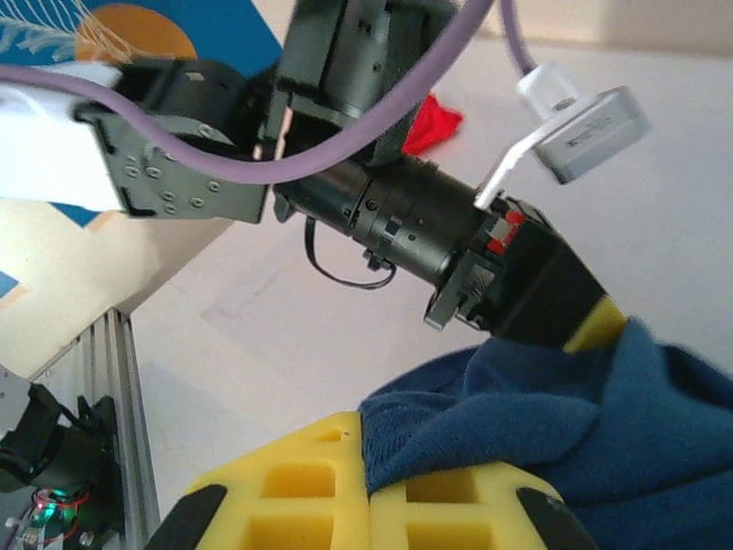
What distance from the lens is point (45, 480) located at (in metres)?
0.451

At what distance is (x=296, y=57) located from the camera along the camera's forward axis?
19.6 cm

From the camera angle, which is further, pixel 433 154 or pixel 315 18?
pixel 433 154

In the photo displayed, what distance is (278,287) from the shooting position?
0.561m

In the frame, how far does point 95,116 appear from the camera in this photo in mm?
191

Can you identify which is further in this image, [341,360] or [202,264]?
[202,264]

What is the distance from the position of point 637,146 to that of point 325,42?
35.5 centimetres

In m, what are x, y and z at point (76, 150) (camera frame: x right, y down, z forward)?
(-0.129, -0.056, 0.199)

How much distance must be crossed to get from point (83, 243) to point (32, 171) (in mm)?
555

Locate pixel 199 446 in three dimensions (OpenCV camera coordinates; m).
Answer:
(-0.169, 0.176, 0.459)

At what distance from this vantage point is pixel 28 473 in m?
0.436

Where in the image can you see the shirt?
(597, 425)

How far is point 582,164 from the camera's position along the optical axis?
0.203 metres

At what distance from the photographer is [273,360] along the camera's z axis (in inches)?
19.05

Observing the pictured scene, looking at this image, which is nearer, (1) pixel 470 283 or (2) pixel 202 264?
(1) pixel 470 283

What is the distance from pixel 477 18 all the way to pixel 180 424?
493 mm

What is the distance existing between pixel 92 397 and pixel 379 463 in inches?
26.67

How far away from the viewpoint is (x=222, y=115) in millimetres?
203
